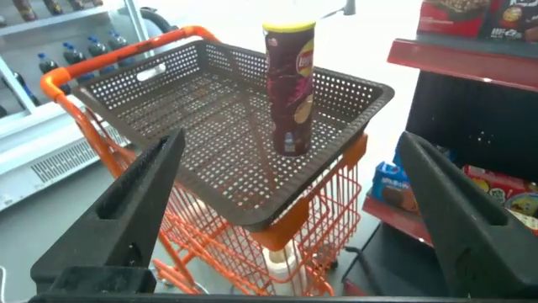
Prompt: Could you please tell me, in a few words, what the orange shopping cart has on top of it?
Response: A dark tray holding a canister

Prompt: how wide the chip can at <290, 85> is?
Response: 6.5 cm.

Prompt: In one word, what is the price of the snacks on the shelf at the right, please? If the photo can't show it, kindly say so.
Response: Unknown

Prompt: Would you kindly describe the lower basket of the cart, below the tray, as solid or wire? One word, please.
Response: Wire

